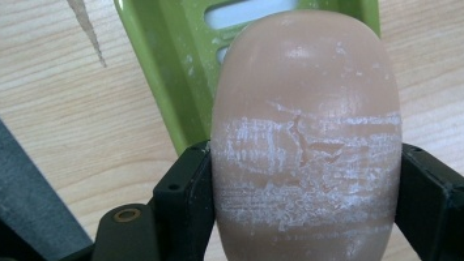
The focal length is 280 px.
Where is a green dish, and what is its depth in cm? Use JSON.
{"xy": [175, 41], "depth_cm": 13.0}
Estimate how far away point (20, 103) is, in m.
0.155
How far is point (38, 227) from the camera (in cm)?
103.7
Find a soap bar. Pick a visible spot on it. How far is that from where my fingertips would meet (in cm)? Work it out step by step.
Where the fingertips would meet: pixel (298, 172), depth ≈ 11.2 cm
Soap bar: pixel (306, 142), depth ≈ 7.5 cm
Ahead = object depth - fingertip depth = 7.5 - 11.2 = -3.7 cm
Right of the fingertips ≈ -0.2 cm
Down from the fingertips ≈ -1.0 cm
Total distance = sqrt(ahead^2 + right^2 + down^2) = sqrt((-3.7)^2 + (-0.2)^2 + (-1.0)^2) = 3.8 cm
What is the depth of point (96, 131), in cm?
16.0
